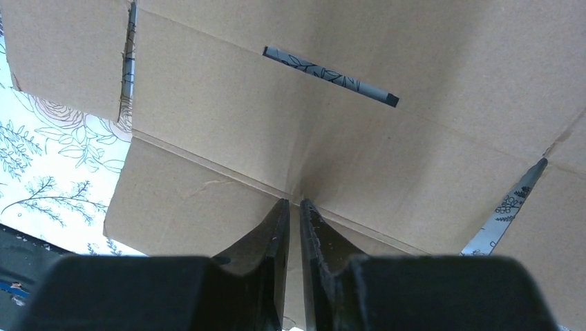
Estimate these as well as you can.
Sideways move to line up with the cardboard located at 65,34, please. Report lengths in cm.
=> Just about 11.1 cm to the left.
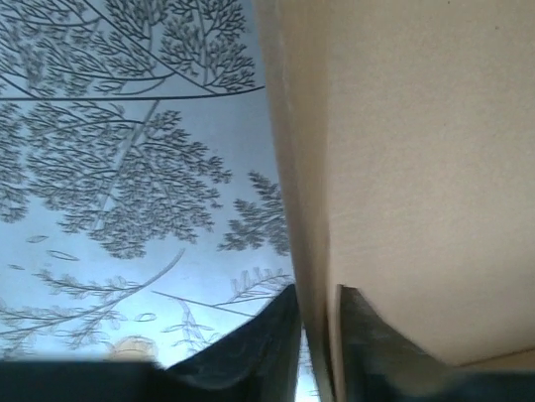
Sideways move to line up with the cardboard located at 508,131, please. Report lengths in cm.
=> Just about 7.3 cm to the right.
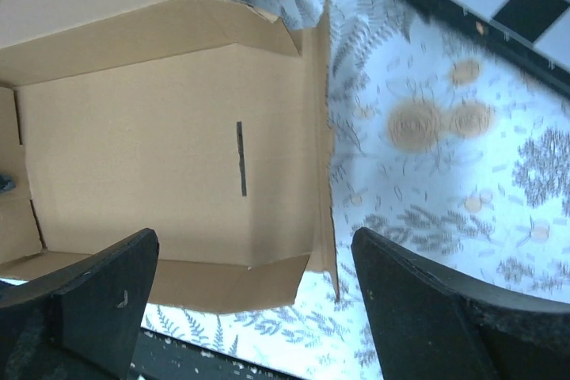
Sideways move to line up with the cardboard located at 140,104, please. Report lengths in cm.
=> Just about 10.2 cm to the left.
